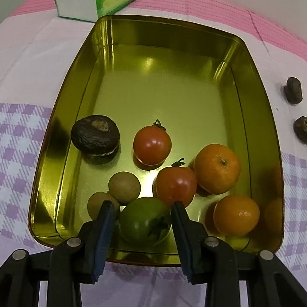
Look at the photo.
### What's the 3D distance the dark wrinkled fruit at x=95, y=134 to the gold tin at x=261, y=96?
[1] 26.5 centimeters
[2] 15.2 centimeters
[2] 15.2 centimeters

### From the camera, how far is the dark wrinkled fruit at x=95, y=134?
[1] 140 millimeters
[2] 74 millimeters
[1] 140 millimeters

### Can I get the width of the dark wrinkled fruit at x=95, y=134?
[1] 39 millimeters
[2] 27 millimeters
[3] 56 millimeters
[1] 39 millimeters

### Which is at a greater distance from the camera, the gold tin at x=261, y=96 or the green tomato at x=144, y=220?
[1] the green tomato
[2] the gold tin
[2] the gold tin

